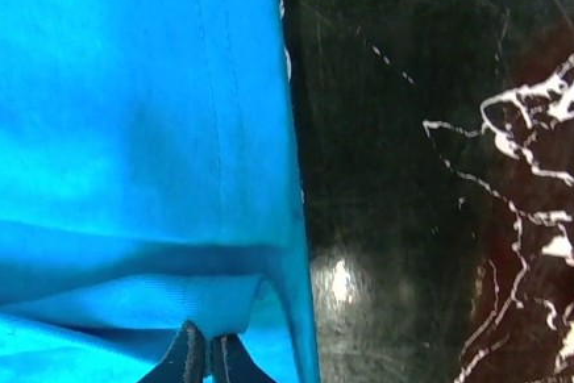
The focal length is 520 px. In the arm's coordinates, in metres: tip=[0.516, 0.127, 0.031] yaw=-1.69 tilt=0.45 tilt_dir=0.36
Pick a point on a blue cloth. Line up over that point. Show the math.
Blue cloth: pixel (42, 171)
Where the gripper would land: (207, 330)
Gap right in the image ≈ -0.046 m
Gap up in the image ≈ 0.043 m
Image right, in the arm's axes = (cos(yaw), sin(yaw)) = (cos(-1.69), sin(-1.69)) = (-0.119, -0.993)
Image up, in the arm's axes = (-sin(yaw), cos(yaw)) = (0.993, -0.119)
Move = gap right × image right + gap up × image up = -0.046 × (-0.119, -0.993) + 0.043 × (0.993, -0.119) = (0.048, 0.041) m
Target = tip + move = (0.516, 0.127) + (0.048, 0.041) = (0.564, 0.168) m
Length of the move = √(0.048² + 0.041²) = 0.063 m
Lined up before moving (within 0.02 m)? 0.063 ≥ 0.02, so no
